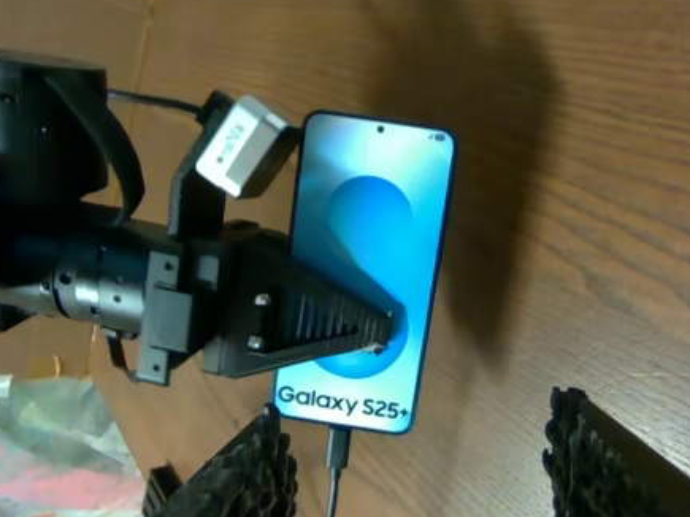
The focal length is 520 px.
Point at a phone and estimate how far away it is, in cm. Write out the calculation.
Pixel: (373, 160)
Endpoints: (339, 424), (382, 121)
Size in pixels = √((382 − 339)² + (424 − 121)²) = 306 px
Actual size ≈ 15.4 cm
Depth = focal length × actual size / size in pixels = 520 × 15.4 / 306 = 26.2 cm
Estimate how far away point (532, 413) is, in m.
0.28
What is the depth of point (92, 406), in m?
0.89
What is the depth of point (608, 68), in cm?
26.2
